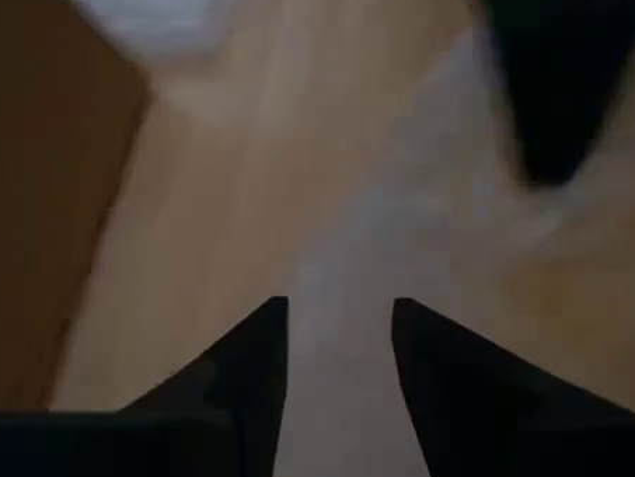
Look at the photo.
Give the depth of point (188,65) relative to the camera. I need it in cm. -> 29.0 cm
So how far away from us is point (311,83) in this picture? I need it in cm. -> 26.0 cm
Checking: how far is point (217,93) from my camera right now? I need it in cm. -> 27.6 cm
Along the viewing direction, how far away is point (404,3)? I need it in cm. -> 26.3 cm
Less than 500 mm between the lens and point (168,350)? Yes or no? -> Yes
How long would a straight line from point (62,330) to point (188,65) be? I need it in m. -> 0.179 m
